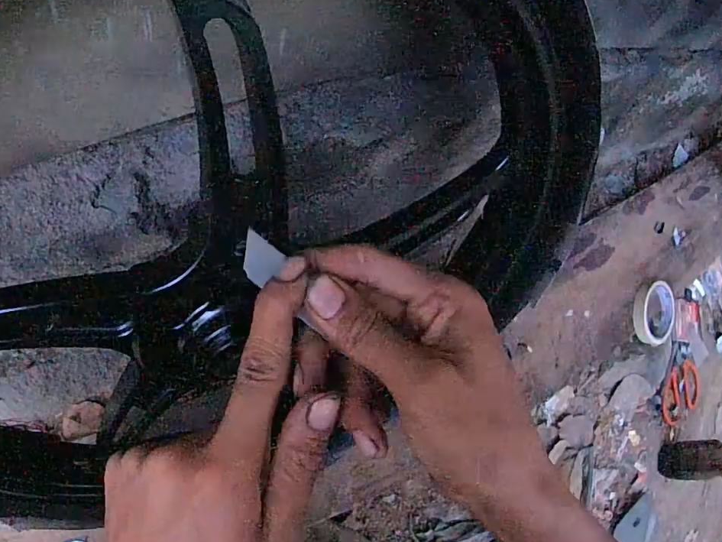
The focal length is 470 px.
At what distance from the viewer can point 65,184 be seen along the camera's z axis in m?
0.252

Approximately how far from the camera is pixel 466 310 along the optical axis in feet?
0.659

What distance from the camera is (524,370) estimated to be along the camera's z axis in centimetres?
55.3

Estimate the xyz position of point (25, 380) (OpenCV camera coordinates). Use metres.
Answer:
(-0.332, 0.113, 0.375)

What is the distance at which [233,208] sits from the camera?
31.5 cm

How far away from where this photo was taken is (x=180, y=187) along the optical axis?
295 millimetres

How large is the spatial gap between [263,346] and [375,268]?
60mm

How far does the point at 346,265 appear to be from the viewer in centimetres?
20.7

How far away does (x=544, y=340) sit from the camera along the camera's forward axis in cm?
56.4

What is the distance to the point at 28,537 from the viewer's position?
1.203 feet

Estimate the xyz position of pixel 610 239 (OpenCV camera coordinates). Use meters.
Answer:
(0.372, -0.047, 0.619)

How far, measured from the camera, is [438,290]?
0.205 meters

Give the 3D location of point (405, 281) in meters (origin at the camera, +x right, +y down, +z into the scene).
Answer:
(0.020, 0.004, 0.206)
